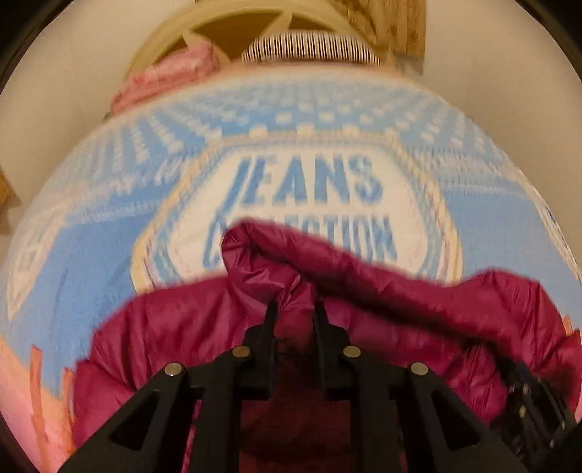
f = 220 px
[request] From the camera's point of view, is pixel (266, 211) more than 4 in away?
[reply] Yes.
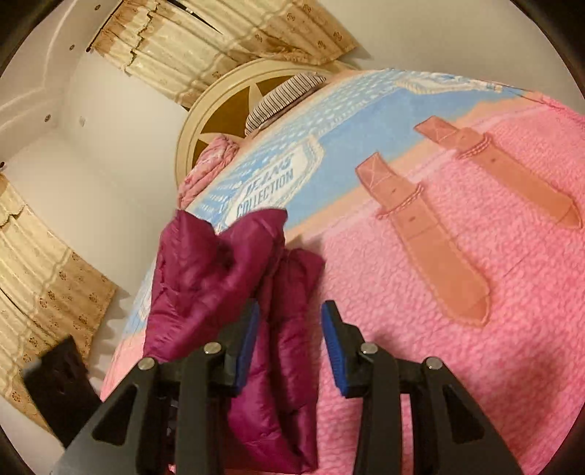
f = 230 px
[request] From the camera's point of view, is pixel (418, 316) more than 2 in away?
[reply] Yes.
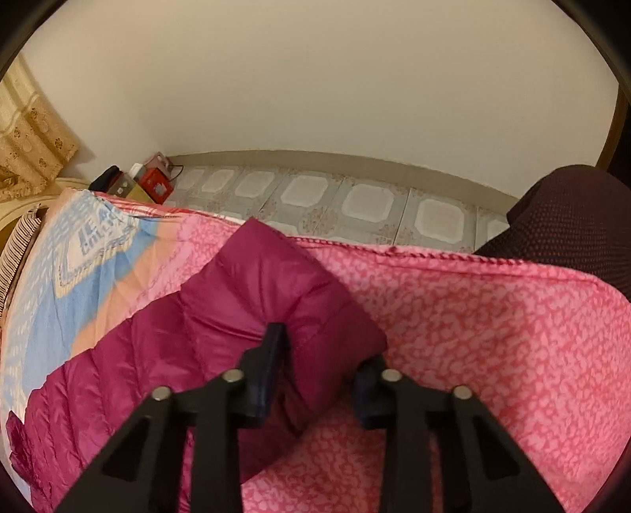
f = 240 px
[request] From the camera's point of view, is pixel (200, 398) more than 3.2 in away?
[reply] No.
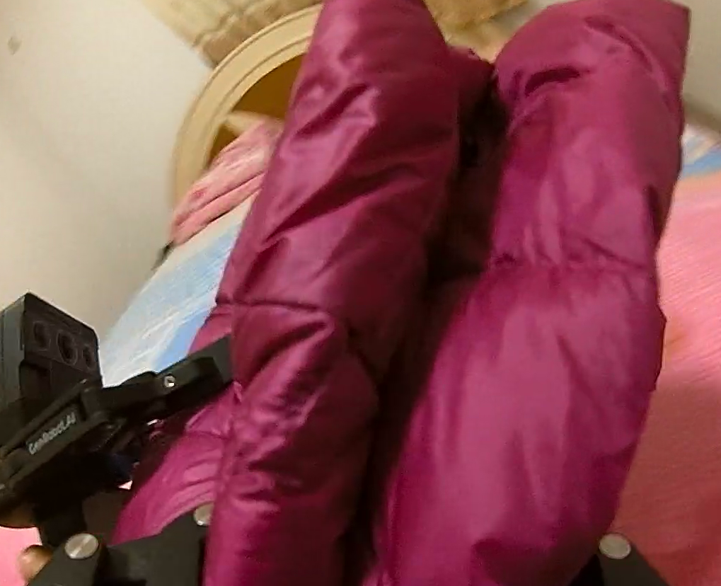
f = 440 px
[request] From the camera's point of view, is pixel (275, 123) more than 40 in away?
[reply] Yes.
